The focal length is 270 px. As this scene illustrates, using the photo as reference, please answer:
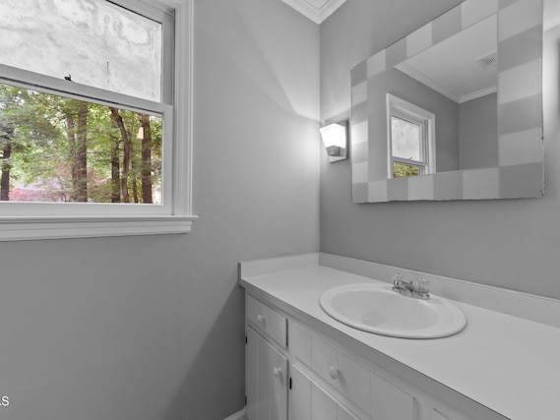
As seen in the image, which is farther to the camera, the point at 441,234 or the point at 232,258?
the point at 232,258

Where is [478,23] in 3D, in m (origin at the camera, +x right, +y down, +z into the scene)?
(0.82, -0.77, 1.06)

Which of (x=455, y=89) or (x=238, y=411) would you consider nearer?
(x=455, y=89)

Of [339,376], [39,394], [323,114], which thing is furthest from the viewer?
[323,114]

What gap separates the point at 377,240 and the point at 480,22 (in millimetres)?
1065

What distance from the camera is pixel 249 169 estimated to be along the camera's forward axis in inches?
62.4

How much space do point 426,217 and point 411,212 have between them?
0.26 feet

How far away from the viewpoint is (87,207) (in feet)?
3.94

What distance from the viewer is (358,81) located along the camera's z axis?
1.57 metres

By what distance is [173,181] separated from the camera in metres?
1.39

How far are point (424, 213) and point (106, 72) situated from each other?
64.4 inches

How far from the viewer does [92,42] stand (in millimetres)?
1246

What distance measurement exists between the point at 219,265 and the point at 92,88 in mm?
1011

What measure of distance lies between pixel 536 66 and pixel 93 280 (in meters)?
1.91

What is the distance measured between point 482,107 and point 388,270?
86cm

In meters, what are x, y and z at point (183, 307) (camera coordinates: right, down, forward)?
(-0.48, 0.49, 1.38)

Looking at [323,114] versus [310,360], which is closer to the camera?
[310,360]

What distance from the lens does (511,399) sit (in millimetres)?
552

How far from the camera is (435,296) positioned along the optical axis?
1.17 m

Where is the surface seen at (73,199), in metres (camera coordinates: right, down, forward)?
(-0.88, -0.05, 1.19)

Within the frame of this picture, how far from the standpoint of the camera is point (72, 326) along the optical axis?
1149 mm

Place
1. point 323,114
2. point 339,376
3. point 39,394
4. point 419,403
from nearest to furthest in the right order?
point 419,403, point 339,376, point 39,394, point 323,114

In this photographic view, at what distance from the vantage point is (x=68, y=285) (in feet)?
3.74
